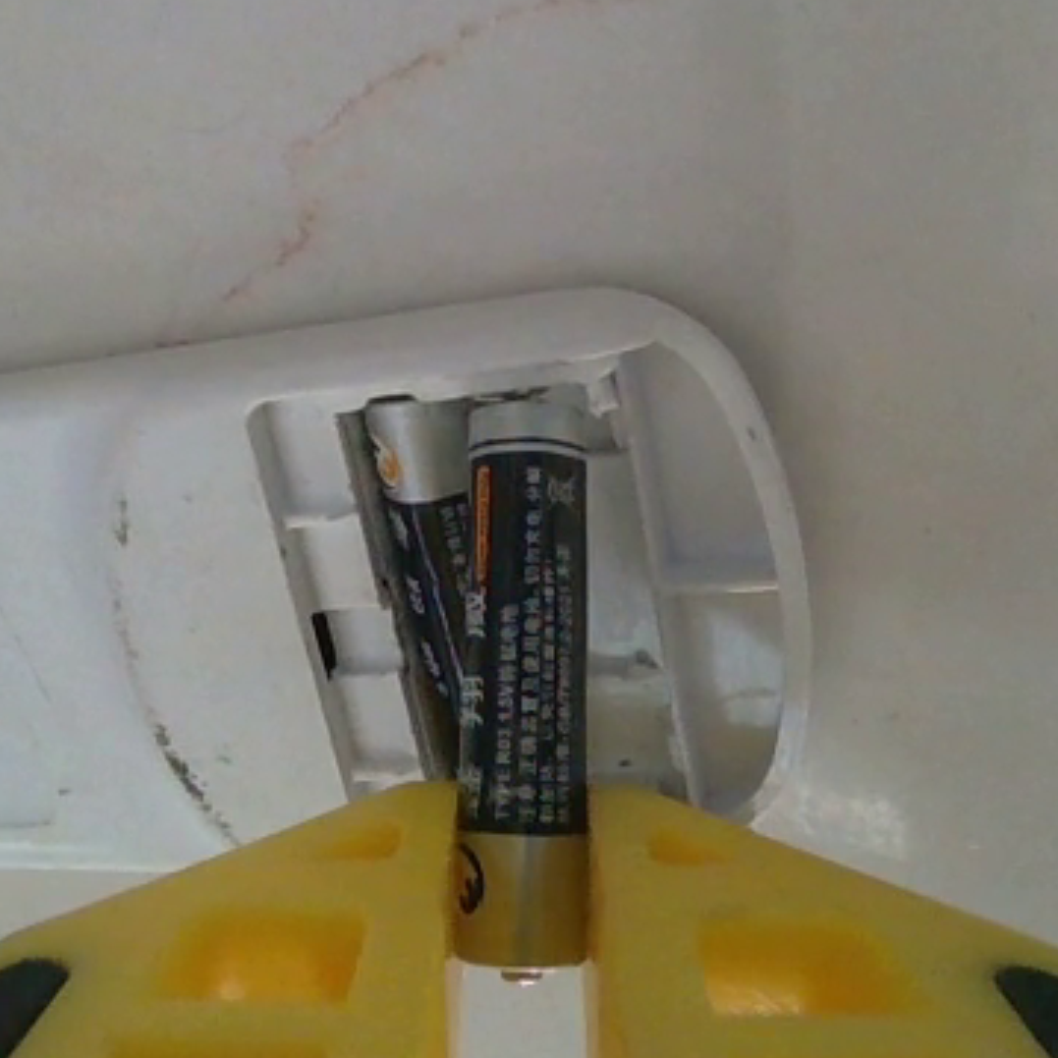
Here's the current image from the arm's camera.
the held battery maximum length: 4.3 centimetres
